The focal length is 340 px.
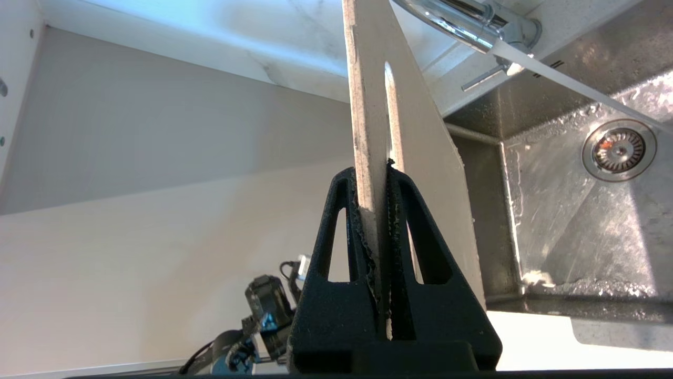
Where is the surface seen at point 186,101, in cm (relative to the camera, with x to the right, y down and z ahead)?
(-30.4, -18.2, 68.8)

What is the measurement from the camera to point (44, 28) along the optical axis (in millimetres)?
595

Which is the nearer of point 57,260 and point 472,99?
point 57,260

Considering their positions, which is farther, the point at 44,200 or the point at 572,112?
the point at 572,112

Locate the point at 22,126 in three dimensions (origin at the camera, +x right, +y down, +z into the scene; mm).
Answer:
(-512, -107, 551)

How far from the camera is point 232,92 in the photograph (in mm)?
737

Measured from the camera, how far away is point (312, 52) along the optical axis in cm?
67.7

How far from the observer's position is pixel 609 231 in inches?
24.00

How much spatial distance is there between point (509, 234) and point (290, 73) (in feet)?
2.016

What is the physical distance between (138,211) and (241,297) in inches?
9.69

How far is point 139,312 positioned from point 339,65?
0.602 m

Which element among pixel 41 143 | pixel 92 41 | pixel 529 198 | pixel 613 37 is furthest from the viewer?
pixel 529 198

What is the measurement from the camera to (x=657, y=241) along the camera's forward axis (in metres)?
0.548

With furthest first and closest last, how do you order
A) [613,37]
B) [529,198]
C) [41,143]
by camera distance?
[529,198]
[41,143]
[613,37]

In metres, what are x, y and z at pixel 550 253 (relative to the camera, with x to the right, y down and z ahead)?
(0.440, 0.128, 0.697)

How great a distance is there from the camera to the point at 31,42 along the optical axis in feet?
1.829

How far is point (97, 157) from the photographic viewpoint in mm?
594

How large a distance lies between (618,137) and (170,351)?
2.921ft

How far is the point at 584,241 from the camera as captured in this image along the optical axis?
2.113ft

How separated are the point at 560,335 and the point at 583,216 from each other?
0.301m

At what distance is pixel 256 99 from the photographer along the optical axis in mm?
761

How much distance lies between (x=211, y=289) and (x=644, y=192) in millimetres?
784
